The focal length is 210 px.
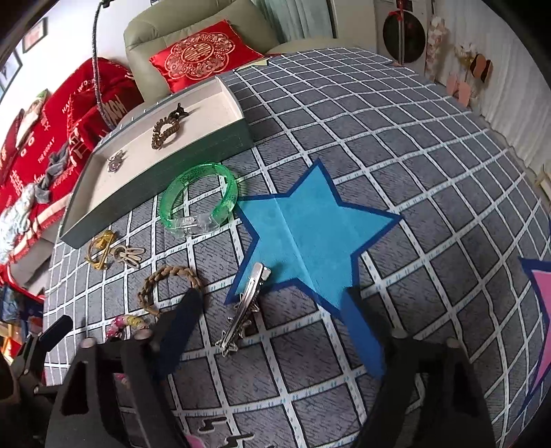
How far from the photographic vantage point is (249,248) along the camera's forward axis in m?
0.15

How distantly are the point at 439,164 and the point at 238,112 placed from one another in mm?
222

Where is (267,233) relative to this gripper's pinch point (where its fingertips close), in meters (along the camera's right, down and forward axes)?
(-0.003, -0.038, 0.024)

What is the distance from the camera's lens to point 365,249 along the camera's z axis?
5.16 inches

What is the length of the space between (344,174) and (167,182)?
0.563ft

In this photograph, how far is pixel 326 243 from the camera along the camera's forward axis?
14.0 centimetres

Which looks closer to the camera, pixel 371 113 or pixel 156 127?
pixel 371 113

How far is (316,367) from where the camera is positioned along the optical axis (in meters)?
0.10

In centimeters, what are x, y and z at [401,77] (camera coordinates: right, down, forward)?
(23.0, -27.5, 23.8)

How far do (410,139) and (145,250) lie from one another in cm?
28.4

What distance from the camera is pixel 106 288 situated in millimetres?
164

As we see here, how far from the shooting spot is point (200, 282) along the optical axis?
0.464 ft

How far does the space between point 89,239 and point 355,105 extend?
1.259 ft

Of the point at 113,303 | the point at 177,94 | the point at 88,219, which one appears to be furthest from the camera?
the point at 177,94

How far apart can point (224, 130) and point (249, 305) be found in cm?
15.0

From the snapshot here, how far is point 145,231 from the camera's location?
7.26 inches

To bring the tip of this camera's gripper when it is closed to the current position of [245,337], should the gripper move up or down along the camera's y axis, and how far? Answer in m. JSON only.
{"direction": "down", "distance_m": 0.027}

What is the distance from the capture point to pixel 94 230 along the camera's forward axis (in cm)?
20.1

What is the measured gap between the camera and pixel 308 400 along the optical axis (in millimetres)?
94

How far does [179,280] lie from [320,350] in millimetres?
112

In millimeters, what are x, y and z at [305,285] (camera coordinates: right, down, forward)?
(23, 31, 130)

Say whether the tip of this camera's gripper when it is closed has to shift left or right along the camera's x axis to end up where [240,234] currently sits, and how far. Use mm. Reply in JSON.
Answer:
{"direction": "left", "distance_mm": 23}

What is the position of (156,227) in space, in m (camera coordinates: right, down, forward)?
(-0.108, -0.007, 0.182)

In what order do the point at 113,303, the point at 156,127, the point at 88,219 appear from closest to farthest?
the point at 113,303 → the point at 88,219 → the point at 156,127

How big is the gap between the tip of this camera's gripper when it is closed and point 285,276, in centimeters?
1.5

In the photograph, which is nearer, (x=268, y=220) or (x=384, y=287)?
(x=384, y=287)
